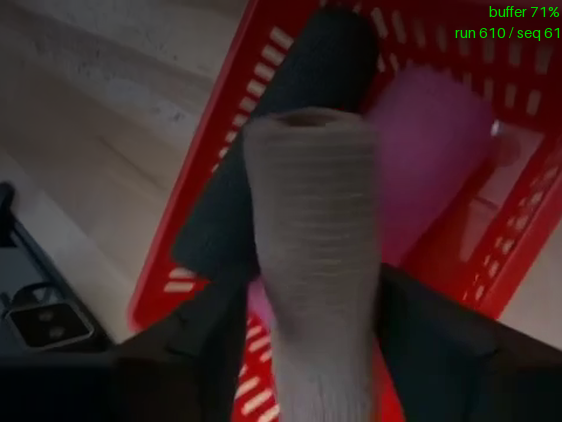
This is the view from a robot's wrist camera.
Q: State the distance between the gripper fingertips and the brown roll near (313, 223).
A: Measured at the fingertips, my distance to the brown roll near (313, 223) is 3.3 cm.
